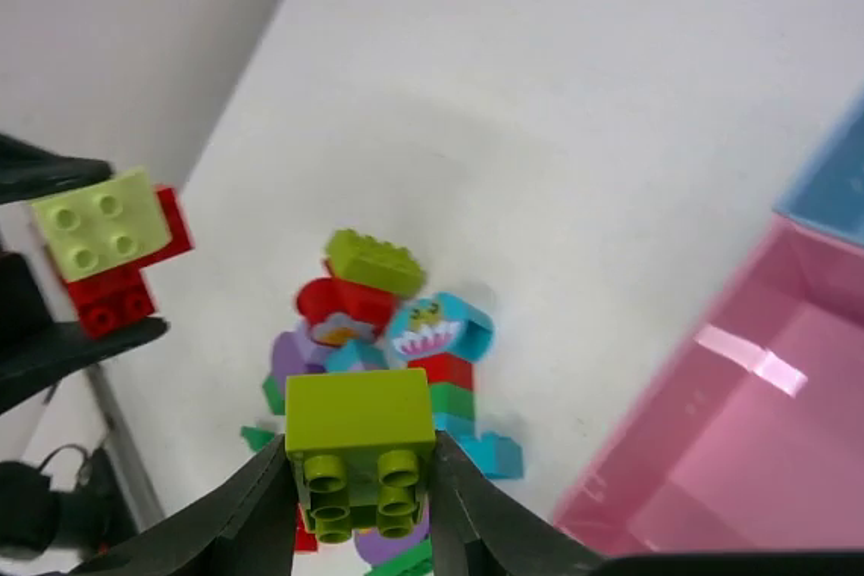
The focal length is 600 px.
Prompt: Could you tell me whether the yellow-green brick at <358, 425> would fit into a gap 0.8 inches wide?
(a) No
(b) Yes
Response: (a)

Prompt: Tell me the distance from the viewpoint to the red plastic brick at <446, 370>.
(a) 28 inches
(b) 54 inches
(c) 14 inches
Response: (c)

